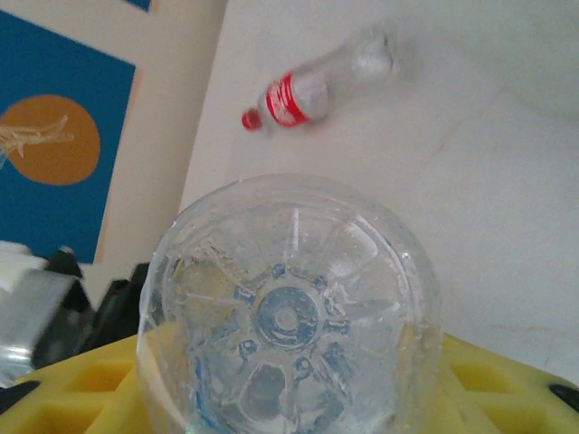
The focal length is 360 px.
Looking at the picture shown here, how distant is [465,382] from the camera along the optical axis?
0.071 m

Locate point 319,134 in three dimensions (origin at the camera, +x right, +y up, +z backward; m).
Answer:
(0.039, 0.100, -0.430)

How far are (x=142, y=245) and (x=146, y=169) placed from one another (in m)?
0.164

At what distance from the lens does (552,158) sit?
0.239m

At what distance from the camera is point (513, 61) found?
10.46 inches

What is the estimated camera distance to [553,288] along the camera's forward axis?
0.745ft

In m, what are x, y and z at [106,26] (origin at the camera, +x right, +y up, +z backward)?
(-0.344, 0.362, -0.668)

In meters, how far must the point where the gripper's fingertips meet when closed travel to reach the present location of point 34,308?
0.130

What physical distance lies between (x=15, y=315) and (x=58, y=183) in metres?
0.601

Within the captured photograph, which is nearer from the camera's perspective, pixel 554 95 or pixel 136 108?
pixel 554 95

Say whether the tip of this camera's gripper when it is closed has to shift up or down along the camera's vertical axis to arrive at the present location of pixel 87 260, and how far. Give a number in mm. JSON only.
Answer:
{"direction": "down", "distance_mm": 54}

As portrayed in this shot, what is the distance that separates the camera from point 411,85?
1.110ft

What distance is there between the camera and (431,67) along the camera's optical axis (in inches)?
12.79

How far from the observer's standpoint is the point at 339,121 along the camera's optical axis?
407mm

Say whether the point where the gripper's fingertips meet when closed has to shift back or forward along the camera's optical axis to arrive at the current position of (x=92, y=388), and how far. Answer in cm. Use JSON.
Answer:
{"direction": "back", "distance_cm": 2.9}

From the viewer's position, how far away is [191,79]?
779mm

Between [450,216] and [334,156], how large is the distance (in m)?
0.156

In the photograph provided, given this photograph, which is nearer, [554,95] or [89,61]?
[554,95]

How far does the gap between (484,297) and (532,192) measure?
0.269 feet

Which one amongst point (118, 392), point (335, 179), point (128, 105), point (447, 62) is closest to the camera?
point (118, 392)

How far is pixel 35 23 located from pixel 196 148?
1.097ft

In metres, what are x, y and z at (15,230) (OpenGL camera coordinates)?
(-0.486, -0.023, -0.629)

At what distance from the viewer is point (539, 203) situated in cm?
24.0

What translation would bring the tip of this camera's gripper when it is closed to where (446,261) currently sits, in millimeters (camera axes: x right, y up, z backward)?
(126, -2, -191)

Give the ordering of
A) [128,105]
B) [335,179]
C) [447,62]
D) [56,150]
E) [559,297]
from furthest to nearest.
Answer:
[128,105] > [56,150] > [335,179] > [447,62] > [559,297]

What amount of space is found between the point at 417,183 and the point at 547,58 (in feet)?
0.415
